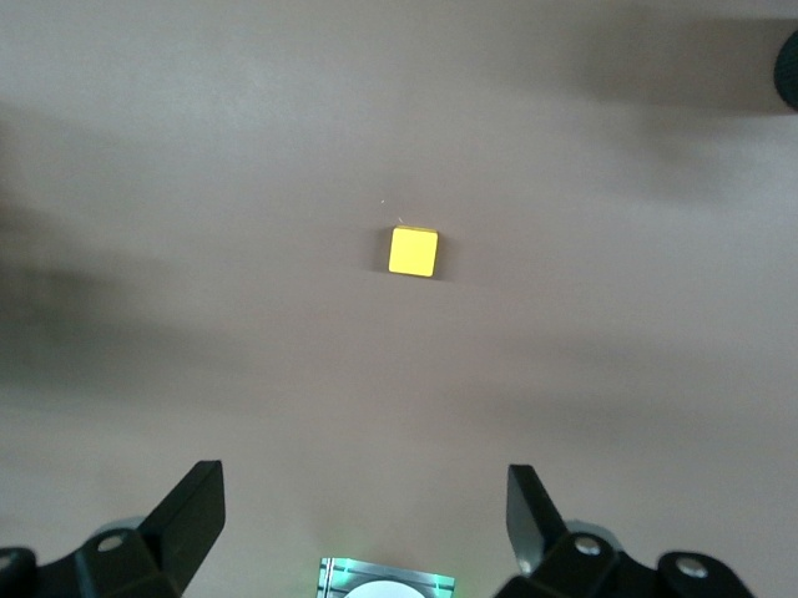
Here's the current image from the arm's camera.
The left/right displacement of the yellow block @ (414, 246) relative to the tool tip is 2.8 cm right.
In the gripper's forward direction, the gap from the tips to the yellow block @ (414, 246) measures 38.6 cm.
